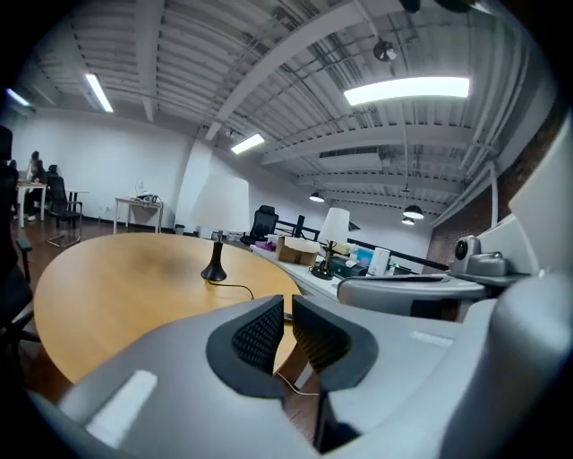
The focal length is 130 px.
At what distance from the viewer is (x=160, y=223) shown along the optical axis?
7.937 ft

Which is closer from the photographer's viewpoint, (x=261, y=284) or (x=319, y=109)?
(x=261, y=284)

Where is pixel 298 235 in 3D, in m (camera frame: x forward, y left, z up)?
(4.347, -0.417, -0.214)

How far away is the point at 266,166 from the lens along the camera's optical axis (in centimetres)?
450.0

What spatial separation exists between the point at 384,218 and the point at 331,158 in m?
3.330

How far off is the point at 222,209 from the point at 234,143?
169.22 inches

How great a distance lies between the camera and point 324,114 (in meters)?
1.882

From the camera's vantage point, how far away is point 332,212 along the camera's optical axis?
26.77 inches

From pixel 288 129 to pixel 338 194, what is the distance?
3.602m

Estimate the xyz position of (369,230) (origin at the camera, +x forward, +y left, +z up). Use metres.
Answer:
(4.734, -3.231, -0.081)

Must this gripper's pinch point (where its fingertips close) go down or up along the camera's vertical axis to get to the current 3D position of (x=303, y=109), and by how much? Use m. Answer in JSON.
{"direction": "up", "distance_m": 2.129}

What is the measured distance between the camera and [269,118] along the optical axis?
2315mm

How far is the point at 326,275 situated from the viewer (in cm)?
68.1

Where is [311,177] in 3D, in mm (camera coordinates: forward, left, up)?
(4935, -973, 1983)

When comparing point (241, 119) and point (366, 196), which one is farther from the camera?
point (366, 196)

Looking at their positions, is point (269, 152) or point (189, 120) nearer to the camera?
point (189, 120)

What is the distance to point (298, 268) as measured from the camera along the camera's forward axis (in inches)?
30.00

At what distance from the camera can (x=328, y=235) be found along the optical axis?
2.208ft

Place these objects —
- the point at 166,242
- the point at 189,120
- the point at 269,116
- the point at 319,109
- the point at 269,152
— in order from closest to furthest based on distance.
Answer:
the point at 166,242
the point at 319,109
the point at 269,116
the point at 189,120
the point at 269,152

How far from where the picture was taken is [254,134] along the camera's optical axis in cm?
213.5

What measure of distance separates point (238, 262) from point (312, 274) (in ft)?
1.318

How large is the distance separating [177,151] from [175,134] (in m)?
0.466

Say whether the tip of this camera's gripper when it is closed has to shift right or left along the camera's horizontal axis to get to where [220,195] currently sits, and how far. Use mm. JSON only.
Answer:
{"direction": "left", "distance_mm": 199}

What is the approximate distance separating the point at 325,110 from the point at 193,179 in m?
3.385

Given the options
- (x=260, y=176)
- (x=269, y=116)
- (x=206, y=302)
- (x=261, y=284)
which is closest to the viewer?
(x=206, y=302)

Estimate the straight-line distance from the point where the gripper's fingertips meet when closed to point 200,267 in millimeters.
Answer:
541

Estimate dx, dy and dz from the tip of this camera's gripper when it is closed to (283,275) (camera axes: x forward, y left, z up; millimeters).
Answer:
(544, 20, -182)
